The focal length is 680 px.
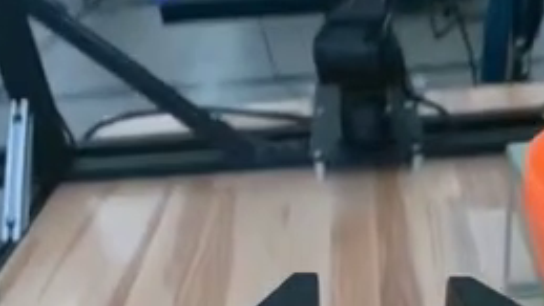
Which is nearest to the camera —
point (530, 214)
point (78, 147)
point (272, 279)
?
point (530, 214)

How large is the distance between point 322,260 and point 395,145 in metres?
0.20

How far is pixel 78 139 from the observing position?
87.7cm

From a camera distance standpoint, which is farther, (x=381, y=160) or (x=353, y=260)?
(x=381, y=160)

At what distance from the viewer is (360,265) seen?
0.60 m

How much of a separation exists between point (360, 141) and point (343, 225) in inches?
4.86

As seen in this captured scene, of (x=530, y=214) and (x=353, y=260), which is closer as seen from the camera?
(x=530, y=214)

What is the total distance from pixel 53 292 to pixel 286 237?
0.722 feet

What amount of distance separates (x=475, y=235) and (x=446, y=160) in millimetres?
149

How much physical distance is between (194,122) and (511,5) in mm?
631

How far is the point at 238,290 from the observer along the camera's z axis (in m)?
0.60

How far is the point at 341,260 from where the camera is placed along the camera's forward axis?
612 millimetres

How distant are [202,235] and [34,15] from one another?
28.2 centimetres

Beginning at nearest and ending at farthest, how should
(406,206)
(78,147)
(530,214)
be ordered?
1. (530,214)
2. (406,206)
3. (78,147)

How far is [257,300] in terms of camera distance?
0.58m

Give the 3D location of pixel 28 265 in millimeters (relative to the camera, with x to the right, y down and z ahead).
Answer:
(-235, 110, 674)

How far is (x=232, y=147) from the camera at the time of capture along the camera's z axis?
782 mm

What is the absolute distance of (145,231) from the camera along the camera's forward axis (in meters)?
0.70

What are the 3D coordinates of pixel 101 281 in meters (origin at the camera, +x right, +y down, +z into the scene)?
(-0.155, 0.119, 0.633)

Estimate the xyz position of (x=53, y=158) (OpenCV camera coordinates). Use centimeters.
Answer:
(-24.8, 0.7, 79.9)

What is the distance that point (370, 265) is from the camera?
23.62 inches

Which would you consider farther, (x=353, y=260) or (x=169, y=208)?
(x=169, y=208)

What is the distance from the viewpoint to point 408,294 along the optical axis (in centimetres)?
55.8
